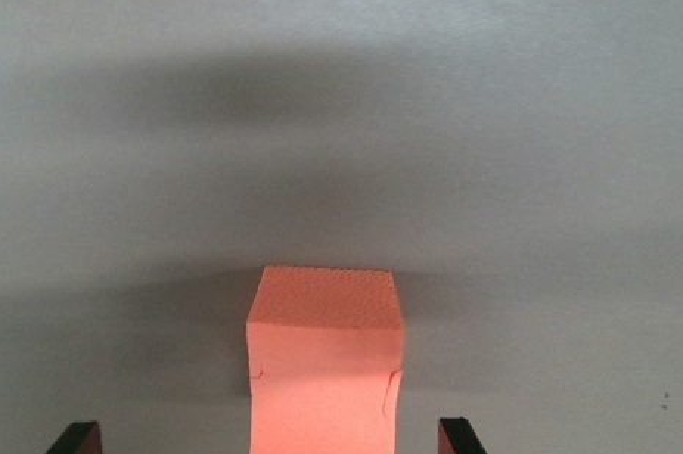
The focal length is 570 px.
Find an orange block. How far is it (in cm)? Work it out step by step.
Pixel: (323, 326)
Endpoints: (249, 359), (401, 369)
Apparent size = sqrt((401 - 249)^2 + (369 - 359)^2) = 152 px
Actual size ≈ 6.1 cm
Distance = focal length * actual size / apparent size = 570 * 6.1 / 152 = 22.9 cm
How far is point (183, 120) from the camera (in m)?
0.254
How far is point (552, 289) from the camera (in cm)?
26.5
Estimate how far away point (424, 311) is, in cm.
27.3
